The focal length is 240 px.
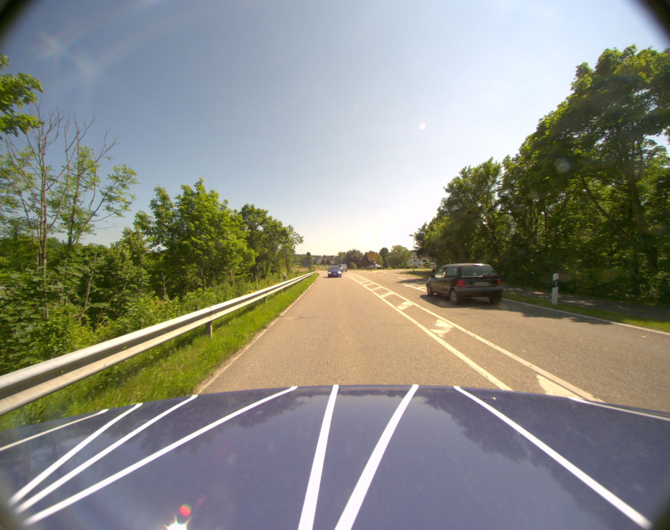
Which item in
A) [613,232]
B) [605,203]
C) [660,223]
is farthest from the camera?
[605,203]

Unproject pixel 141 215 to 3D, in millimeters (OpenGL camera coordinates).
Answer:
(-12143, 3205, -14625)

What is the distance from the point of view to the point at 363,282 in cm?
2013

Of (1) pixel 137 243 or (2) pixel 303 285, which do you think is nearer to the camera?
(1) pixel 137 243

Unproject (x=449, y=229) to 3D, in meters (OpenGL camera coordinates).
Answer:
(10.24, 3.45, -21.26)

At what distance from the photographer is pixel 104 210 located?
885 centimetres

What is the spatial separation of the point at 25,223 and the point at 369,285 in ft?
53.3

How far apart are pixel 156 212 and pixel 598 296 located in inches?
1054

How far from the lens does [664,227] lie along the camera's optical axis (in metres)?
9.98

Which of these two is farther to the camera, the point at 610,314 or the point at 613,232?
the point at 613,232

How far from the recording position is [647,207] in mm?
10628

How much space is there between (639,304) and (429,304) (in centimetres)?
883

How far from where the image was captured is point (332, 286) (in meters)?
18.2

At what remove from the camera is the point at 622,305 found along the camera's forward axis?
9.69 m

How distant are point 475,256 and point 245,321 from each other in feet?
82.4

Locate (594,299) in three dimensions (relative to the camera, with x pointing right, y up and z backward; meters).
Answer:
(12.54, -1.54, -11.41)

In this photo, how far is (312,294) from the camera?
13752 millimetres

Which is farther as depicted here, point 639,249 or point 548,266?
point 548,266

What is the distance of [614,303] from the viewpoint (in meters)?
10.1

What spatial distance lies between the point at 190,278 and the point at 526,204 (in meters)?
27.3

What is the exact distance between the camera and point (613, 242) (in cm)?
1275

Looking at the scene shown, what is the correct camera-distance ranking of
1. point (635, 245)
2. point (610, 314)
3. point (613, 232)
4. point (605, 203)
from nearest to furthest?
point (610, 314) < point (635, 245) < point (613, 232) < point (605, 203)

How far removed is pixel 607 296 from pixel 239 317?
16378 mm
